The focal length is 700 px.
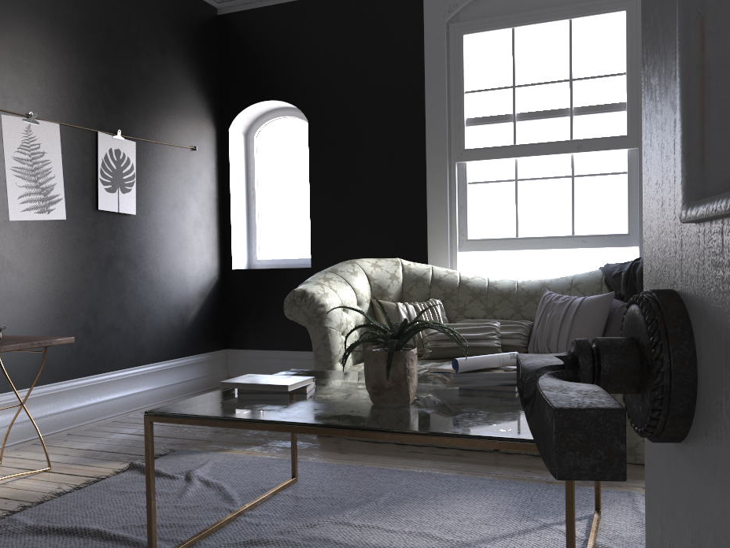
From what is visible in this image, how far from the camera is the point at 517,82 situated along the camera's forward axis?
5.47 metres

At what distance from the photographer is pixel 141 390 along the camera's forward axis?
5.47 metres

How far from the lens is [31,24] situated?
459 cm

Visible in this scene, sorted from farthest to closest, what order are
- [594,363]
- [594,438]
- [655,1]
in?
[655,1]
[594,363]
[594,438]

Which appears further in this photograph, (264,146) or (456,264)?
(264,146)

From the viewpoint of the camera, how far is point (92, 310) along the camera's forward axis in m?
5.03

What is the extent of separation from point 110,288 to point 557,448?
5368 millimetres

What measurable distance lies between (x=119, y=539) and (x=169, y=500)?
49cm

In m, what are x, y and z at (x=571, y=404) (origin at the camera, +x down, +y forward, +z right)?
(0.04, 0.21, 0.06)

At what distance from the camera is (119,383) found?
17.2 ft

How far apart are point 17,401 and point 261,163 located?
10.8 ft

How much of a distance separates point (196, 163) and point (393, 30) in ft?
6.78

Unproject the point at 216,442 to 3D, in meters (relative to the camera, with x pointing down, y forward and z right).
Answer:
(1.04, 4.28, -0.92)

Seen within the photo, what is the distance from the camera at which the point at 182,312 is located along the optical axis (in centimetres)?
600

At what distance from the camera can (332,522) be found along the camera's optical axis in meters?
2.85

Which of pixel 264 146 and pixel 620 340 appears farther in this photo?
pixel 264 146

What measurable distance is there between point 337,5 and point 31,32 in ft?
8.51

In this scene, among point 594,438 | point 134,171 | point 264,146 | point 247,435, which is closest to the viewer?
point 594,438

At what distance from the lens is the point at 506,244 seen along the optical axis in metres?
5.54

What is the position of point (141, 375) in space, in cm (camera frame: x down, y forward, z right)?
(80, 547, -176)

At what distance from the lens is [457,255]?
5640mm

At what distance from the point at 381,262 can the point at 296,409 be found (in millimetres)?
2804

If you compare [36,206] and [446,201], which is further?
[446,201]
